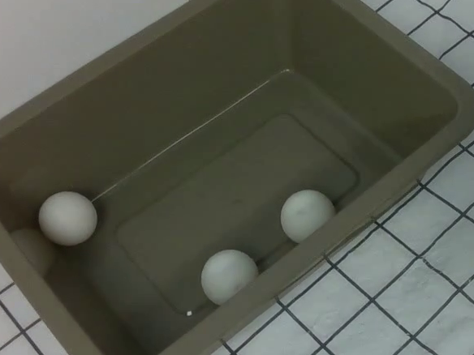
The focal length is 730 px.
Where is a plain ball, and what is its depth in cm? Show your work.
Position in the image: (68, 218)
Edges: (38, 218), (96, 218)
Apparent size = 96 - 38 = 58 px
True size: about 4.1 cm
Depth = focal length * true size / apparent size = 730 * 4.1 / 58 = 51.6 cm
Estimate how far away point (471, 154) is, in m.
0.58
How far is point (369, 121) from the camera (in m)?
0.59
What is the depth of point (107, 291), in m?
0.54
